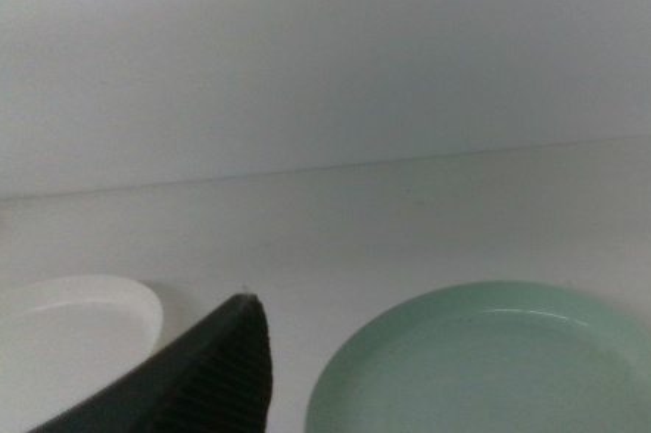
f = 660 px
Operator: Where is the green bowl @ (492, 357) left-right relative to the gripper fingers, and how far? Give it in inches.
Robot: 1.1 in right
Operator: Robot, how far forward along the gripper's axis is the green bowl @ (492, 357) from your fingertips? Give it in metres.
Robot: ~0.221 m
